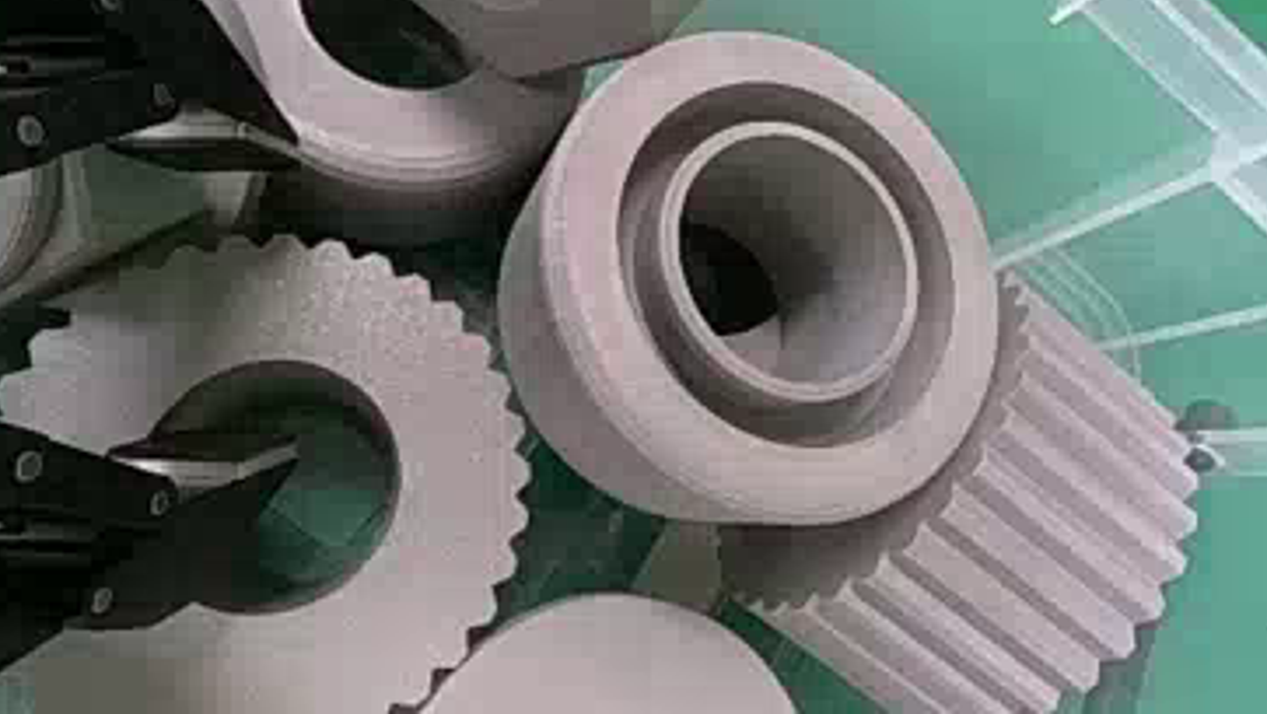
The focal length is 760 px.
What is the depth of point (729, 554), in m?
0.203
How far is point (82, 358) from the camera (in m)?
0.144
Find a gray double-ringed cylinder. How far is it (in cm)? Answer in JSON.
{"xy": [785, 425], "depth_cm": 14.6}
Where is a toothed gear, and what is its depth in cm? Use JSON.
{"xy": [967, 600], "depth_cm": 14.4}
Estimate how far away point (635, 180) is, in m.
0.148
